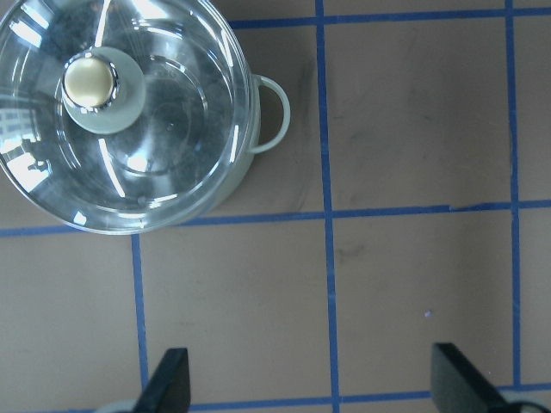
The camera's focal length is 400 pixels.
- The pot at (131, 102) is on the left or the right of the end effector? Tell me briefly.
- Hmm, left.
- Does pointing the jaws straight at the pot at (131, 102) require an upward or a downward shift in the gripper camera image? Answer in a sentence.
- Move the hand up.
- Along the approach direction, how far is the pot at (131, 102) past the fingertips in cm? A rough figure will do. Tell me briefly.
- About 17 cm along the axis.
